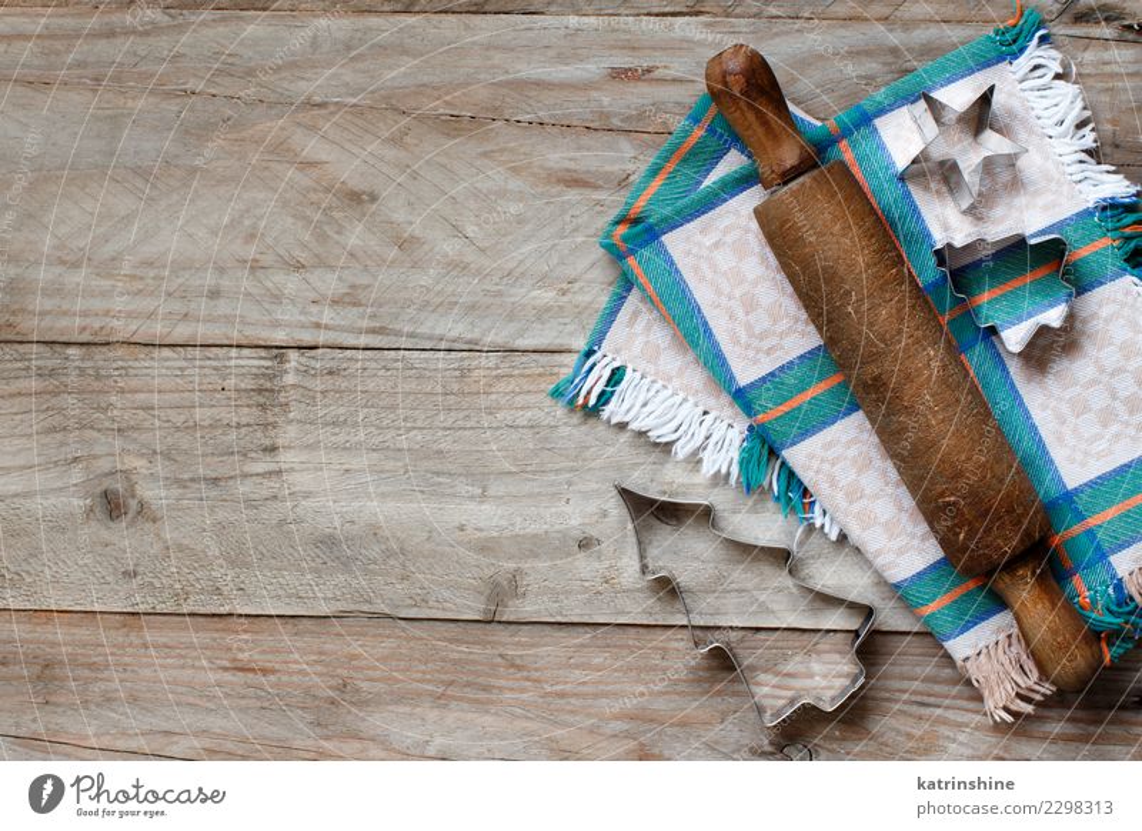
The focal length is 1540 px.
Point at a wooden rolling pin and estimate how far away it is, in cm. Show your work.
Location: (905, 366)
Opposite edges: (723, 52), (1082, 686)
Apparent size = √((1082 - 723)² + (686 - 52)²) = 729 px
True size ≈ 34.6 cm
Distance from the camera = focal length × true size / apparent size = 1540 × 34.6 / 729 = 73.1 cm
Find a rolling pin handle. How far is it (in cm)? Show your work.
Location: (1048, 621)
Opposite edges: (1014, 558), (1085, 688)
Apparent size = √((1085 - 1014)² + (688 - 558)²) = 148 px
True size ≈ 7.1 cm
Distance from the camera = focal length × true size / apparent size = 1540 × 7.1 / 148 = 73.9 cm
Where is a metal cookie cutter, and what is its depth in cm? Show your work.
Location: (747, 636)
Opposite edges: (615, 487), (835, 707)
Apparent size = √((835 - 615)² + (707 - 487)²) = 311 px
True size ≈ 15.7 cm
Distance from the camera = focal length × true size / apparent size = 1540 × 15.7 / 311 = 77.7 cm
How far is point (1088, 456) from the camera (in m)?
0.748
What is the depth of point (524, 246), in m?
0.778
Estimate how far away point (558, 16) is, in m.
0.774
